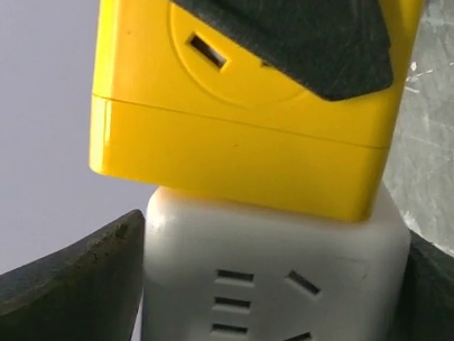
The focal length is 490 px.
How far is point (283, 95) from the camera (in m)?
0.09
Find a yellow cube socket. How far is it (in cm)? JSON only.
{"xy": [211, 128], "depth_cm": 9.2}
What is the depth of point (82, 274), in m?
0.10
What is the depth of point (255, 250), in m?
0.10
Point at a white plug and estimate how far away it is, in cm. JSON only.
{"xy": [274, 283], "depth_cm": 10.0}
